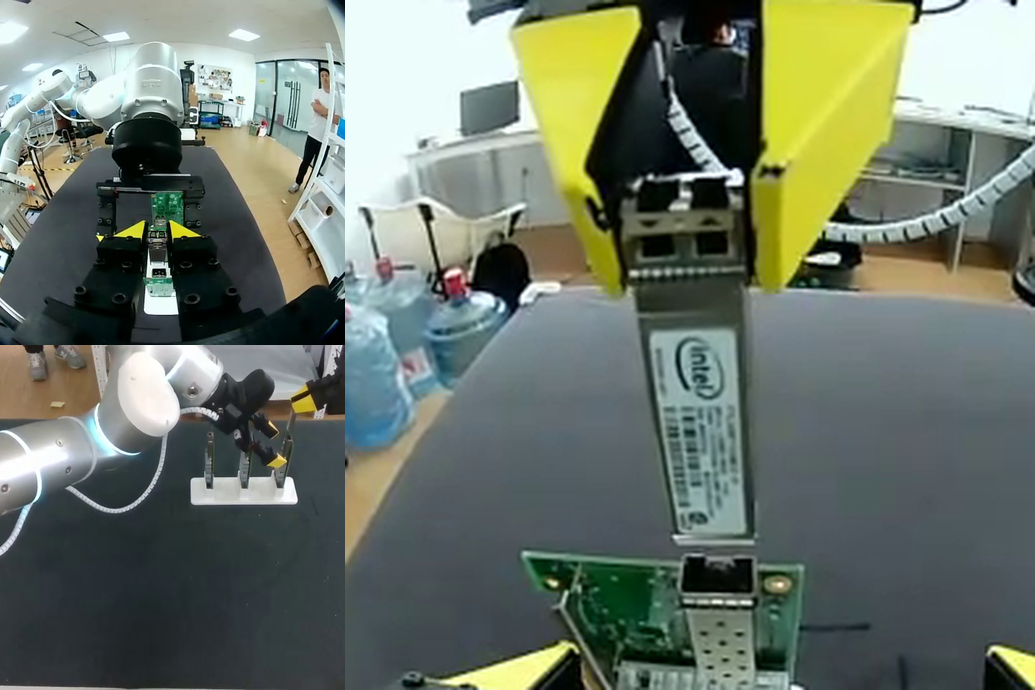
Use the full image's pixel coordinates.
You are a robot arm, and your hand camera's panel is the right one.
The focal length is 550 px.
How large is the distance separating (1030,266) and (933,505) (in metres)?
1.57

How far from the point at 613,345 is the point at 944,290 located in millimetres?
2152

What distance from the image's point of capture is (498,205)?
10.476ft

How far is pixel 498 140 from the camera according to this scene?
2.24 meters

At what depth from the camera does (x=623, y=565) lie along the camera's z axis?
0.11 metres

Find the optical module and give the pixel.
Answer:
(700, 373)

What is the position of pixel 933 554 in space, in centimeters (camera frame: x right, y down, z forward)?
(13.6, 11.5, 27.1)

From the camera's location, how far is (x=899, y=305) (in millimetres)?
519

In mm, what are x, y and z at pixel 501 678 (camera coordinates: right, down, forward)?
(-36, 56, 81)

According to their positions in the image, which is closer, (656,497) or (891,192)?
(656,497)

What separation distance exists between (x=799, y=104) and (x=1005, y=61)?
2846mm

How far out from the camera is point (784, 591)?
0.11 metres

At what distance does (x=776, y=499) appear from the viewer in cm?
31.9

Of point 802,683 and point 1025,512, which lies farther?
point 1025,512

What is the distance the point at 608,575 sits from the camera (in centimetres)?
11.8

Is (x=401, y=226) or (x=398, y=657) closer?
(x=398, y=657)

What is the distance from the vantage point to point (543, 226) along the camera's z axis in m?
3.23

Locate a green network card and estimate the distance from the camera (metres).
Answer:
[700, 664], 0.122 metres

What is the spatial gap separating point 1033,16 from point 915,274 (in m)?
1.50
